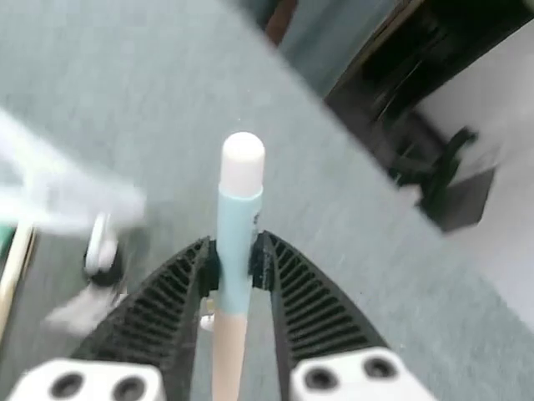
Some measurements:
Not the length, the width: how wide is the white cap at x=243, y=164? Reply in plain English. To grasp the white cap at x=243, y=164, the gripper must open about 1.3 cm.
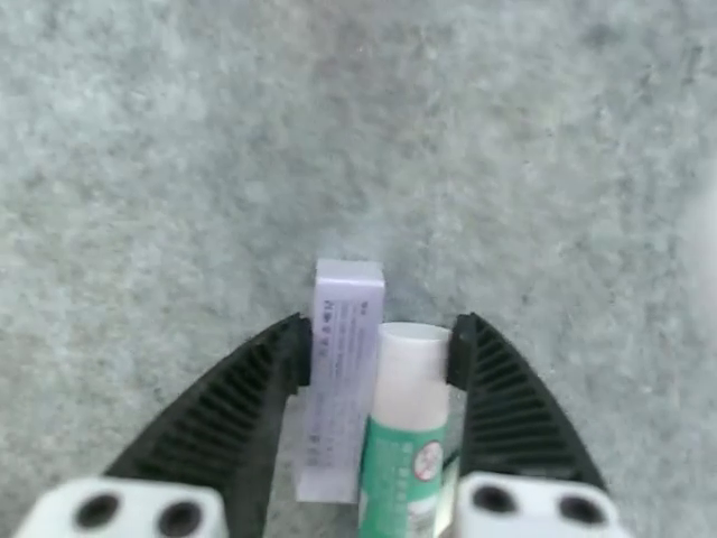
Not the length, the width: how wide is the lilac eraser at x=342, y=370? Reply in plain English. To grasp the lilac eraser at x=342, y=370, the gripper must open about 1.5 cm.
